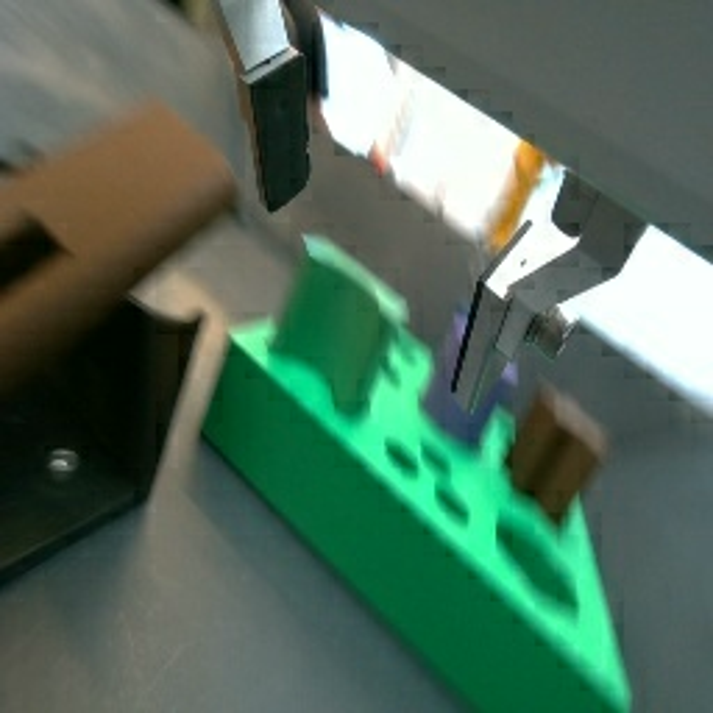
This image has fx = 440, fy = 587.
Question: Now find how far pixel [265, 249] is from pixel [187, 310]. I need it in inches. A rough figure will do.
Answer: Roughly 11 inches.

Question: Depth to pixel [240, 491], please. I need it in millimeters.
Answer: Its depth is about 235 millimeters.

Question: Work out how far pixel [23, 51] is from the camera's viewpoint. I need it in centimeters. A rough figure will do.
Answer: About 38 centimeters.

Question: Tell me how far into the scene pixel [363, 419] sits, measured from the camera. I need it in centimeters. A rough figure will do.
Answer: Roughly 25 centimeters.

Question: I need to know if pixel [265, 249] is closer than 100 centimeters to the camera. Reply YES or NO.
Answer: YES

